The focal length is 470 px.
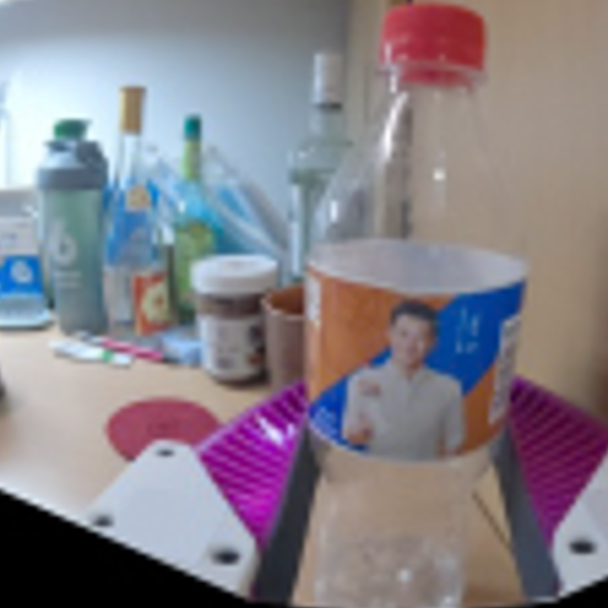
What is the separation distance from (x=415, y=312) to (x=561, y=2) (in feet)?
0.527

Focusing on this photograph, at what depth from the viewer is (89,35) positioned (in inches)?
26.95

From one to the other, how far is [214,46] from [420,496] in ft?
2.497

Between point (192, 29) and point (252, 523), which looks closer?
point (252, 523)

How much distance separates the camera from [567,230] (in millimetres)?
176

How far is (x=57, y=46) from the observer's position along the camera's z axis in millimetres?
688

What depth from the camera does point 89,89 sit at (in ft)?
2.349

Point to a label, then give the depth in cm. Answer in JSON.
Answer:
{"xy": [415, 339], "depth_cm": 9.5}

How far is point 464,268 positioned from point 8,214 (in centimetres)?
63.9

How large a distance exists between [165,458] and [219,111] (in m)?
0.716

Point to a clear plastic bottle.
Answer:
(415, 263)

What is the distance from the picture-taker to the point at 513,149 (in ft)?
0.702

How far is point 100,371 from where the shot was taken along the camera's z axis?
0.453 metres

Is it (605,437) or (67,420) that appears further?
(67,420)

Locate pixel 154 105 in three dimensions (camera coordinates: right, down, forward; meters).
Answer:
(-0.264, -0.312, 0.723)

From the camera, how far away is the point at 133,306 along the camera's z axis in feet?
1.631

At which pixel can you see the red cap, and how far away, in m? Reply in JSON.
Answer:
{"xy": [437, 46], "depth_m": 0.092}

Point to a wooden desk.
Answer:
(13, 442)

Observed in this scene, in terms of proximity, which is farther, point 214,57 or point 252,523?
point 214,57

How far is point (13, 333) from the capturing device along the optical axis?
1.684 feet

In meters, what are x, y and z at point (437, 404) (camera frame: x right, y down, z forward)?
(0.028, 0.023, 0.100)
